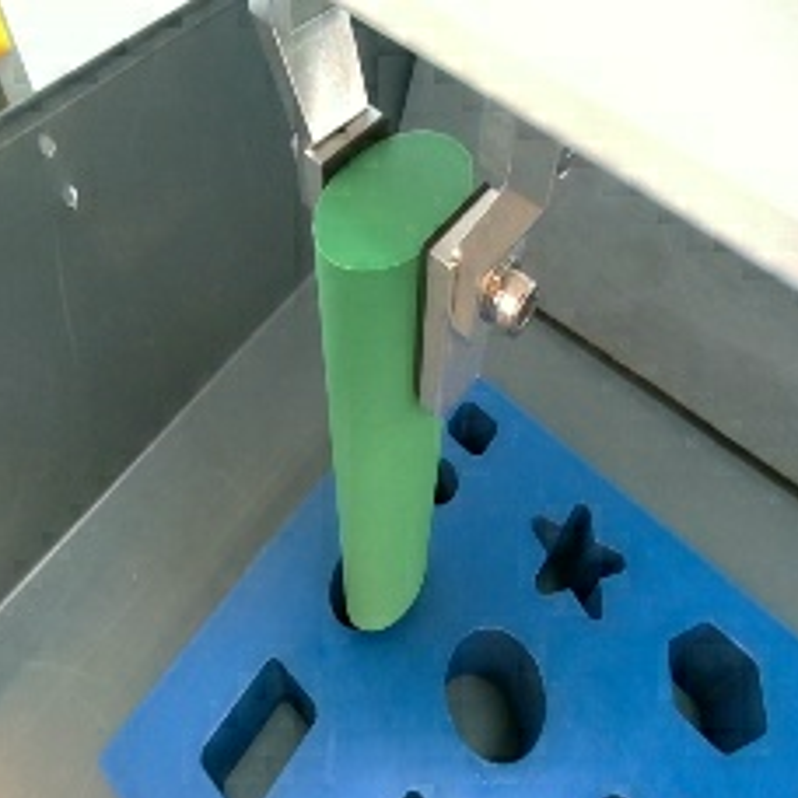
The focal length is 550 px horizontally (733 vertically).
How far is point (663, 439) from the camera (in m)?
0.35
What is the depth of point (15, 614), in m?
0.29
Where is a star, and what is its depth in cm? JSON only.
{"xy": [575, 561], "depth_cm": 28.5}
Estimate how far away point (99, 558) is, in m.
0.31
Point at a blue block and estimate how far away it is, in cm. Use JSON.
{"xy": [673, 740], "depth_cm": 22.5}
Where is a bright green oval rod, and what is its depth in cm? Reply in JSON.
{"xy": [376, 218], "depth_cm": 11.6}
